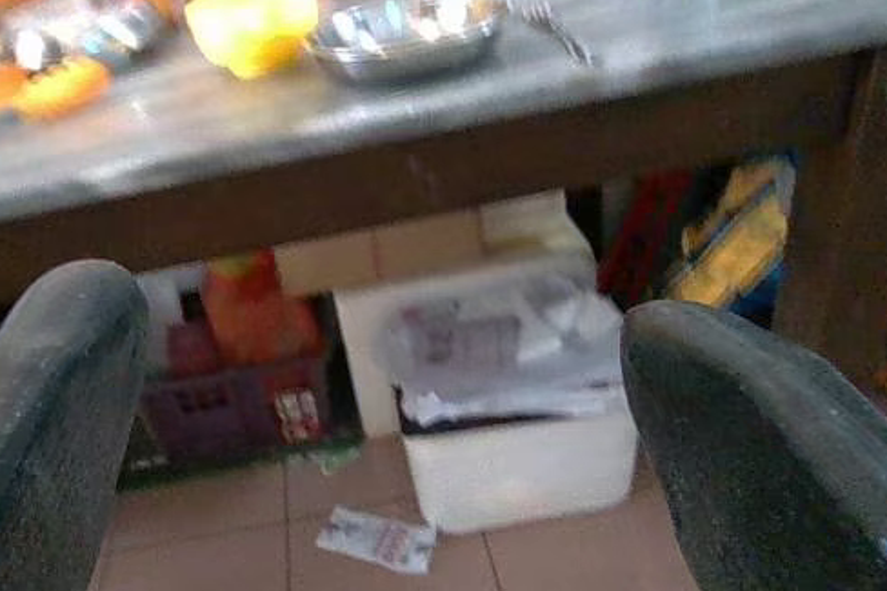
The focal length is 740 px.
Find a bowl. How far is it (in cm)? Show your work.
Location: (388, 53)
Endpoints: (313, 55), (500, 19)
Size in the image = √((500 − 313)² + (55 − 19)²) = 190 px
True size ≈ 13.1 cm
Distance = focal length × true size / size in the image = 740 × 13.1 / 190 = 51.0 cm
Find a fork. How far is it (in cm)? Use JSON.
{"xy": [540, 17], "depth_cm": 59.0}
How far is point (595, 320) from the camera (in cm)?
95.0
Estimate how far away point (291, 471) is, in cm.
120.1
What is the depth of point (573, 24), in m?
0.561
